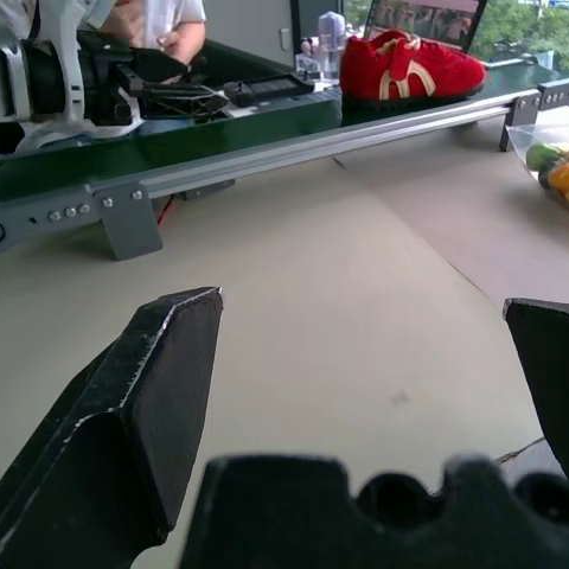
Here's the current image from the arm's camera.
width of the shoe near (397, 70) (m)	0.074
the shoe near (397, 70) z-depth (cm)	49.7
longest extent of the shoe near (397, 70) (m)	0.158
